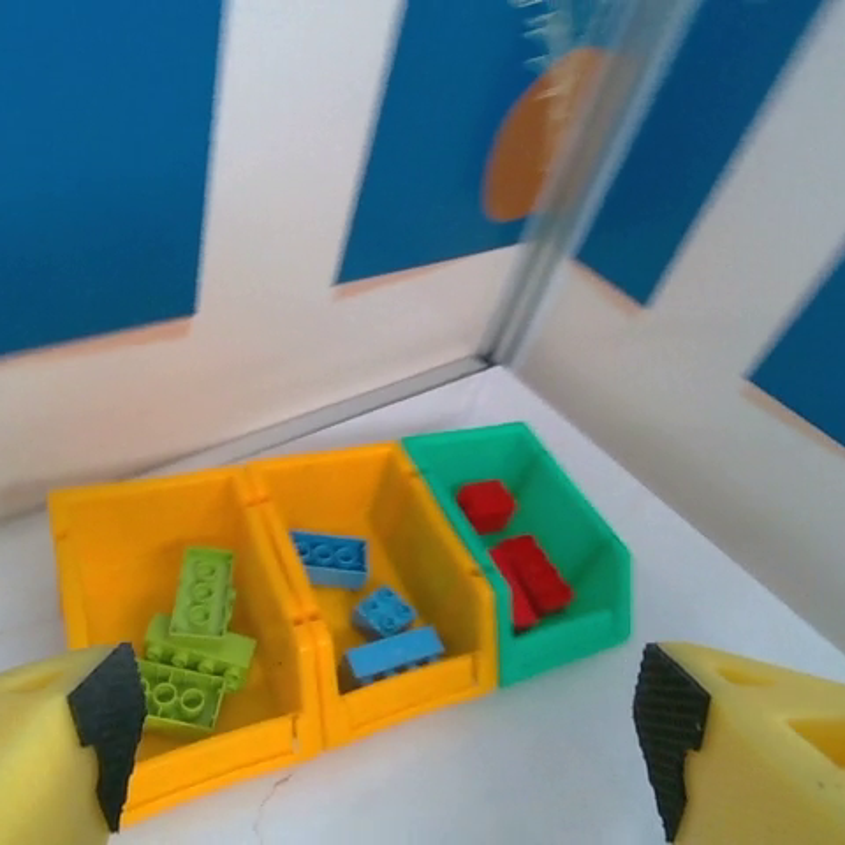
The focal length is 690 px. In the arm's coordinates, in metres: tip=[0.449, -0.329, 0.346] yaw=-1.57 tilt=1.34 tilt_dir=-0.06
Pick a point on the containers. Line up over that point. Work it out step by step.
Containers: at (409, 683)
Going straight down, the gripper lands: below the picture
Offset right in the picture: about 0.091 m
Offset up in the picture: about 0.169 m
Picture right, in the arm's axes = (cos(yaw), sin(yaw)) = (cos(-1.57), sin(-1.57)) = (0.001, -1.000)
Picture up, in the arm's axes = (-sin(yaw), cos(yaw)) = (1.000, 0.001)
Move = offset right * picture right + offset up * picture up = 0.091 * (0.001, -1.000) + 0.169 * (1.000, 0.001) = (0.169, -0.091) m
Target = tip + move = (0.449, -0.329) + (0.169, -0.091) = (0.618, -0.420) m
Length of the move = sqrt(0.169^2 + (-0.091)^2) = 0.192 m
Lined up already (within 0.02 m)? 0.192 >= 0.02, so no
